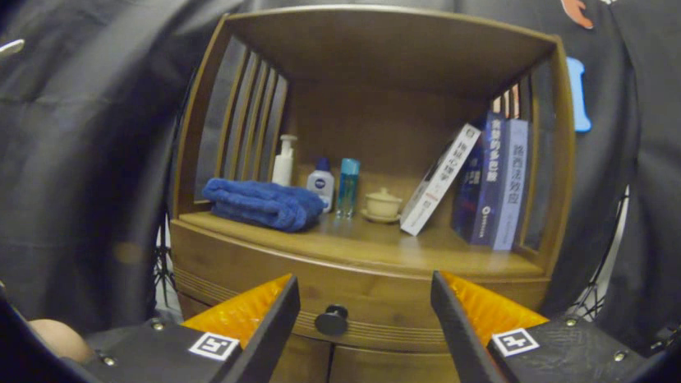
What is the depth value of the spot at <235, 125>, in centimetres? Answer in a sentence.
Its depth is about 49.6 centimeters.
Say the depth of the spot at <330, 251>. Measure in centimetres. Tell me briefly.
Looks like 34.3 centimeters.
How far is the spot at <546, 165> from where the picture was taken, in centimetres? Answer in a sentence.
I'd estimate 34.1 centimeters.
Compute the depth of the spot at <403, 288> in camera coordinates. Measure in centimetres. Tell me briefly.
Approximately 28.9 centimeters.
Would you say the spot at <174, 215> sits under 21 centimeters away from the camera? True or false?
false
Compare the depth of the spot at <278, 208> and the spot at <470, 262>; which is closer to the camera? Answer in a sentence.
That's the spot at <470, 262>.
Tell me how far it is between the spot at <235, 125> and the spot at <330, 251>. Measure in centimetres. Tell me briefly.
About 34.5 centimeters.
Next, the distance between the spot at <174, 215> and the spot at <278, 208>. Measure in centimetres. Tell me briefly.
Roughly 17.6 centimeters in a straight line.
